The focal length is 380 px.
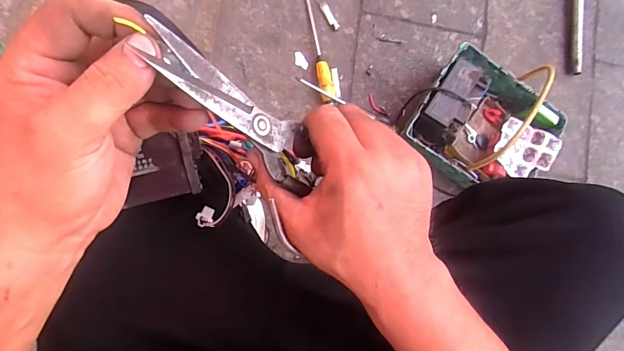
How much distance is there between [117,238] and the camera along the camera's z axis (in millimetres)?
377

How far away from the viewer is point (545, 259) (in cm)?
40.6

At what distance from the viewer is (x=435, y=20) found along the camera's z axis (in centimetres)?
89.4

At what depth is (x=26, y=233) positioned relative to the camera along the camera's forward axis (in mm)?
195

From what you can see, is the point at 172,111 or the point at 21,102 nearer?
the point at 21,102

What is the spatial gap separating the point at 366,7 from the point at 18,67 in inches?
31.59

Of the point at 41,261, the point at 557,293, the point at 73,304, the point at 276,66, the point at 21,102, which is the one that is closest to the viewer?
the point at 21,102

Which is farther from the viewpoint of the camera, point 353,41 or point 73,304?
point 353,41

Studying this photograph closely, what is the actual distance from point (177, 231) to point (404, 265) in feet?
0.779

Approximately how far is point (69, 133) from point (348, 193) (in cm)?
15.3

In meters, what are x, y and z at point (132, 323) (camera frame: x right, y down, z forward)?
(-0.173, 0.143, 0.367)

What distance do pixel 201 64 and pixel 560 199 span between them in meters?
0.373

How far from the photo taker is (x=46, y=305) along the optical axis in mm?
245

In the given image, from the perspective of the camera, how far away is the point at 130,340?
36.6 centimetres

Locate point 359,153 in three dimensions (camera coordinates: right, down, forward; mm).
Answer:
(30, -14, 244)

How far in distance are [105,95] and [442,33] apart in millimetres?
866

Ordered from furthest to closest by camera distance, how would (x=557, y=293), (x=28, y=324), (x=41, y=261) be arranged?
(x=557, y=293) > (x=28, y=324) > (x=41, y=261)

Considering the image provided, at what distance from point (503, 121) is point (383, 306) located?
0.721 metres

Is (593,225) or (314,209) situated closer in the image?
(314,209)

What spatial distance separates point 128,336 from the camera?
36.6cm

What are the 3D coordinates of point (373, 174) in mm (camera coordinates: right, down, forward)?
(39, 0, 241)

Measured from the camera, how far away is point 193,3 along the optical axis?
2.628 ft

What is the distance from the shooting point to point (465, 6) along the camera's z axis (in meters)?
0.910
